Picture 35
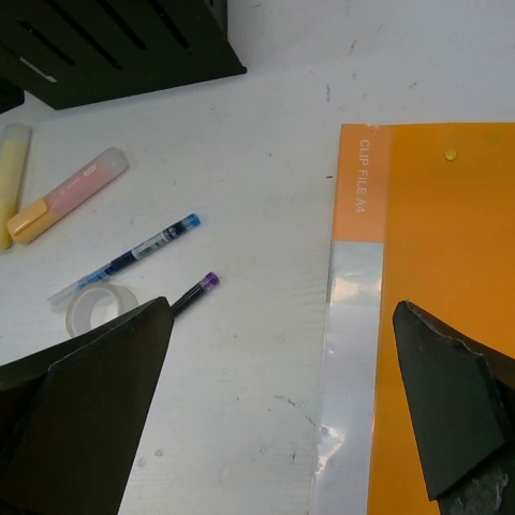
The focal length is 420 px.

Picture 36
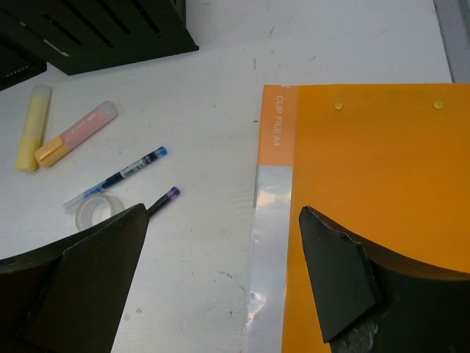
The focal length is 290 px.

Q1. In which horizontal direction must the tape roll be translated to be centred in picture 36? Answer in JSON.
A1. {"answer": "right"}

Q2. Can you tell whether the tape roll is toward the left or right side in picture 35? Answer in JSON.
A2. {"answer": "left"}

